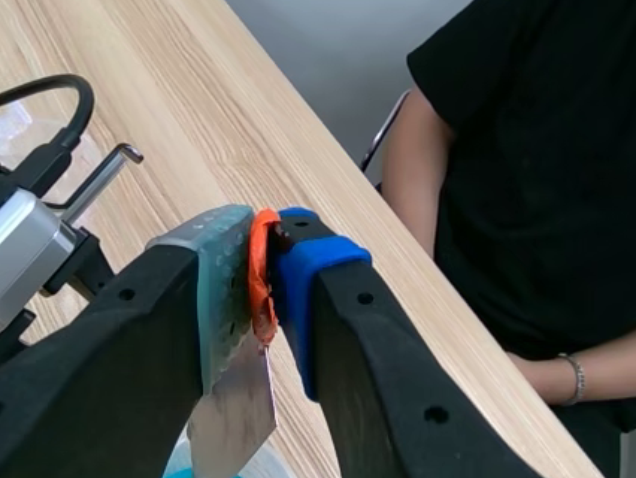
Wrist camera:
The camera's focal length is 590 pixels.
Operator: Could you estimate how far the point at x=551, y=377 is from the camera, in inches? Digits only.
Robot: 26.2
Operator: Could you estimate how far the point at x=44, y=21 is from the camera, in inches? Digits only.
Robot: 24.0
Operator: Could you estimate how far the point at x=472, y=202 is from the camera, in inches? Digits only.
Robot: 28.4
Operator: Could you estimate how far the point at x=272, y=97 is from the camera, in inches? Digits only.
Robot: 25.3
